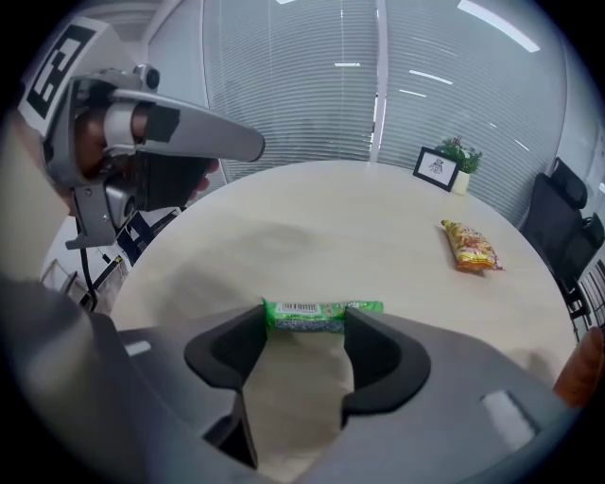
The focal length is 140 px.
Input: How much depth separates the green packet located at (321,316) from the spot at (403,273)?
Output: 0.04 m.
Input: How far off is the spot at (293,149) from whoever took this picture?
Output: 0.72 m.
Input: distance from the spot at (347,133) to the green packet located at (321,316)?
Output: 0.76 m.
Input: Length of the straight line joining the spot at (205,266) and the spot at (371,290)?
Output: 0.19 m.
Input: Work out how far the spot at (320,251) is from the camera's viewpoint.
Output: 0.17 m.
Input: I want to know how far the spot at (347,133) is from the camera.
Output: 0.57 m.
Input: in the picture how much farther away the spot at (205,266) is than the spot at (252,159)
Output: 0.06 m.
